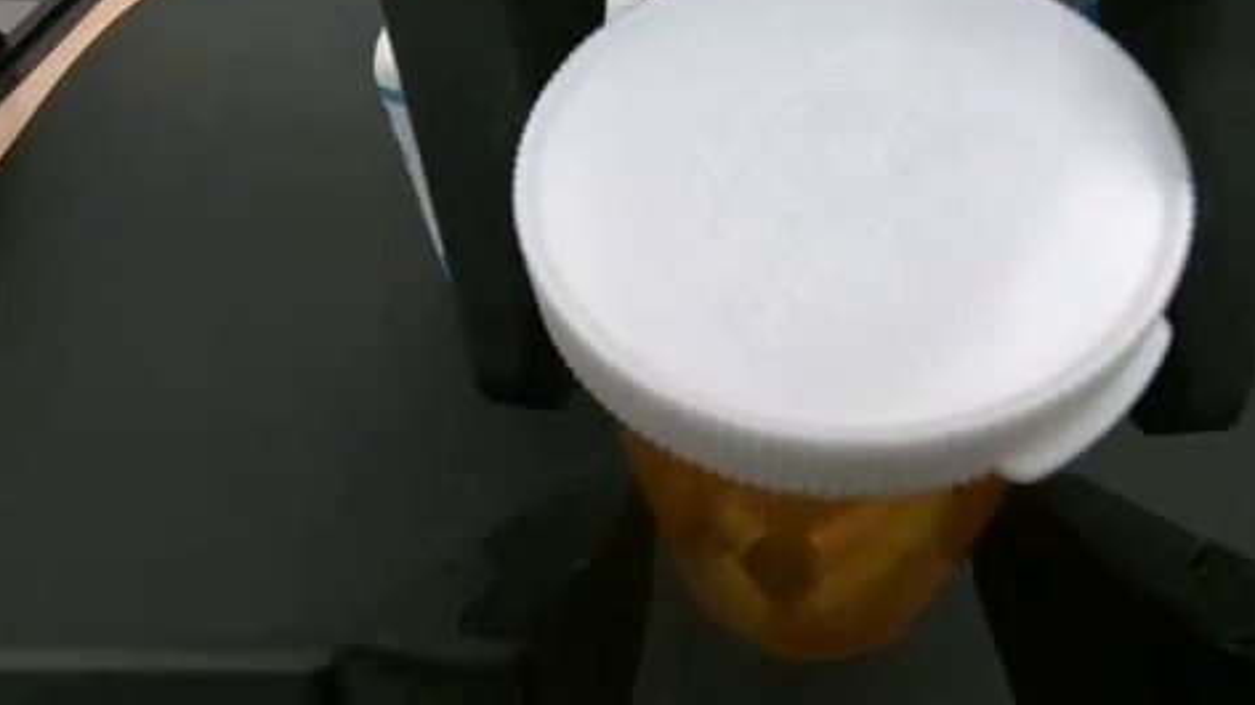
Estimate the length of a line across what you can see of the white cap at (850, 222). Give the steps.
Physical span ≈ 4.7 cm
Opposite edges: (517, 222), (1189, 222)
Apparent span = 1189 - 517 = 672 px
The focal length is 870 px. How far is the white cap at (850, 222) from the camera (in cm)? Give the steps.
Distance from the camera = focal length · physical span / apparent span = 870 · 4.7 / 672 = 6.1 cm
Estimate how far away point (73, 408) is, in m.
0.180
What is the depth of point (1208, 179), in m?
0.071
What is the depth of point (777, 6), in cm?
7.1
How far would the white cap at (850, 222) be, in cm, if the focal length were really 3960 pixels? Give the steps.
Distance from the camera = focal length · physical span / apparent span = 3960 · 4.7 / 672 = 27.7 cm
